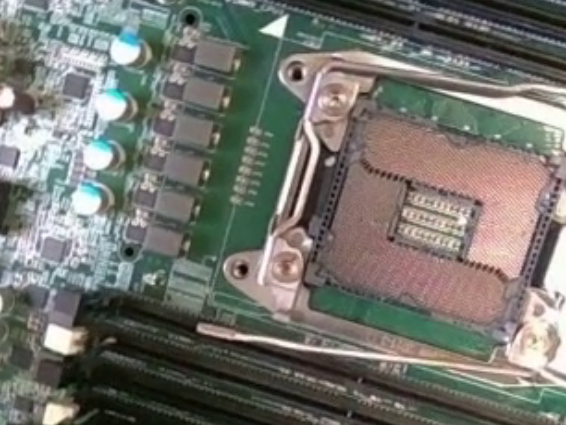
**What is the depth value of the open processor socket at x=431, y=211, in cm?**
19.8 centimetres

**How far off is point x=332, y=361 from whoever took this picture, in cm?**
19.7 centimetres

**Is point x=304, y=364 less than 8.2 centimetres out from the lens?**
no

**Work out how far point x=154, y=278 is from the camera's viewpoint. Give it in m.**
0.207 metres

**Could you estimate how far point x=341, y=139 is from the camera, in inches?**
7.9 inches

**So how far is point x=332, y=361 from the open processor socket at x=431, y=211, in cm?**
4.9 centimetres

